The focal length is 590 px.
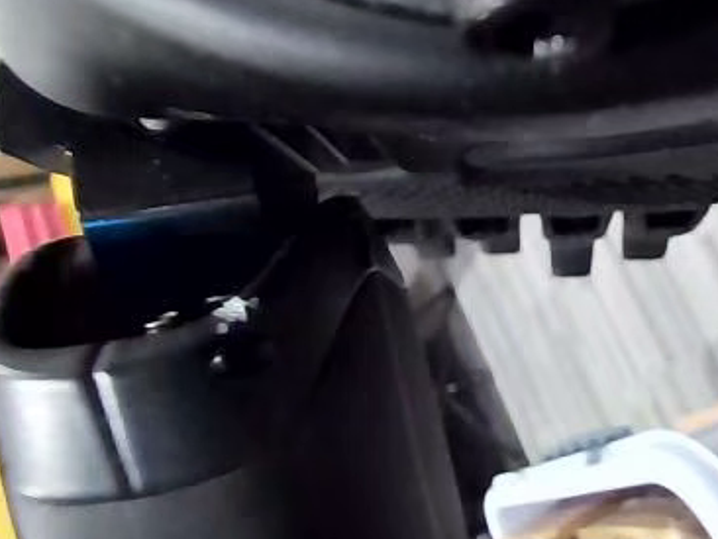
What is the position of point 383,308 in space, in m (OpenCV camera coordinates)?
(0.003, 0.005, 0.070)

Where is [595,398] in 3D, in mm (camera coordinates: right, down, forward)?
(543, 300, 1286)

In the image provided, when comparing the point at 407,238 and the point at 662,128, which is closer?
the point at 662,128

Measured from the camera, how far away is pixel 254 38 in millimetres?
57

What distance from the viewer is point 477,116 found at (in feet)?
0.198

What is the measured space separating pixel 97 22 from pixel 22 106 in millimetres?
19

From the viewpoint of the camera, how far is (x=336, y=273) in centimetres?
6.5

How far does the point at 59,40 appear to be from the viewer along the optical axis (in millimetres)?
63

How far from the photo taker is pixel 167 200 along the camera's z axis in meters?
0.068

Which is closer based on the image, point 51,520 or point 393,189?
point 51,520

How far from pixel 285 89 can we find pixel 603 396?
1354mm

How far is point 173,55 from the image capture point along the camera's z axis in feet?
0.195

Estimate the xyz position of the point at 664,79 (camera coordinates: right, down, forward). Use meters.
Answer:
(0.029, -0.019, 0.054)

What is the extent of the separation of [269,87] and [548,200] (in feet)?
0.147

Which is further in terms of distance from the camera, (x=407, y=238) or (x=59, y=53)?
(x=407, y=238)

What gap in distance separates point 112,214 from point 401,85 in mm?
33

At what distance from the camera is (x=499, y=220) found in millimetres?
98

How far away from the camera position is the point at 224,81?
0.198ft

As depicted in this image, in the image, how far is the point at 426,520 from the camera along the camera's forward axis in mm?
72

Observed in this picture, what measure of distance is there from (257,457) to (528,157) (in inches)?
1.78

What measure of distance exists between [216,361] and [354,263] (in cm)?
2.0
